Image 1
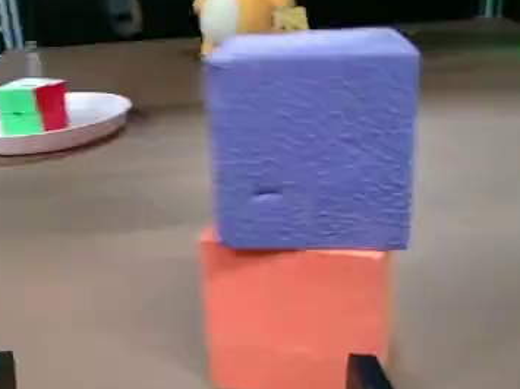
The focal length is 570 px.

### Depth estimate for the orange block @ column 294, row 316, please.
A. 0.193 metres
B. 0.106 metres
A

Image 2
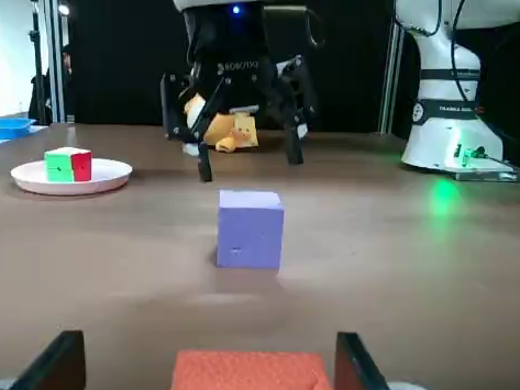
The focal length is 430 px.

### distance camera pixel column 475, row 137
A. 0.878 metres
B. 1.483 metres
A

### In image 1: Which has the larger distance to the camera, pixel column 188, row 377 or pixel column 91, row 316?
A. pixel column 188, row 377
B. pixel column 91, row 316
B

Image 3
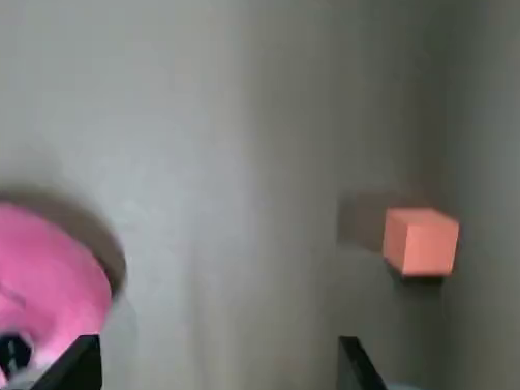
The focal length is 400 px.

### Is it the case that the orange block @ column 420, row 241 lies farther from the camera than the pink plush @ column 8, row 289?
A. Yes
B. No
A

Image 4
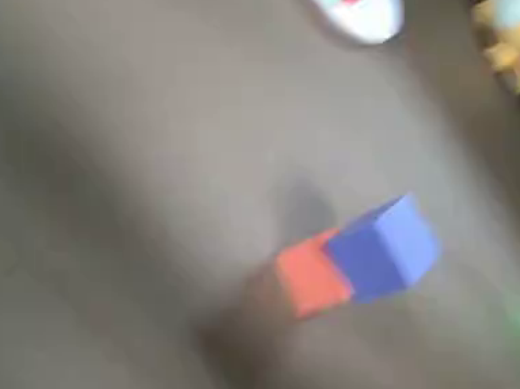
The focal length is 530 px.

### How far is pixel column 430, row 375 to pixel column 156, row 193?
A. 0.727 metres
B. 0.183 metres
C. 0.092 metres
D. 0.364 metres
D

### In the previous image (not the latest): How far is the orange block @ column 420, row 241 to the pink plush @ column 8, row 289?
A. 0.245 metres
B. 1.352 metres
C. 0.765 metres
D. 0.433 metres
D

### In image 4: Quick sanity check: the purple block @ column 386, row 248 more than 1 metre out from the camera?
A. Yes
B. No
B

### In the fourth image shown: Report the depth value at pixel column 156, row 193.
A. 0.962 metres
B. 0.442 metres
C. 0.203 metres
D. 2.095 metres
B

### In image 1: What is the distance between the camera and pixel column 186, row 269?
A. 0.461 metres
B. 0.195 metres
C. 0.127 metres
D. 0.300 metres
D

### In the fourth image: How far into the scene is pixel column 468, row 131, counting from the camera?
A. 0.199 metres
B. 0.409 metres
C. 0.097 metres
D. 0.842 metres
D

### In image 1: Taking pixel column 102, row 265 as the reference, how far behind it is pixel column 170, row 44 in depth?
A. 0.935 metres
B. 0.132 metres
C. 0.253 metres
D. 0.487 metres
A

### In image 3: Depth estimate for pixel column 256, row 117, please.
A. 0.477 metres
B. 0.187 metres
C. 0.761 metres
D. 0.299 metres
A

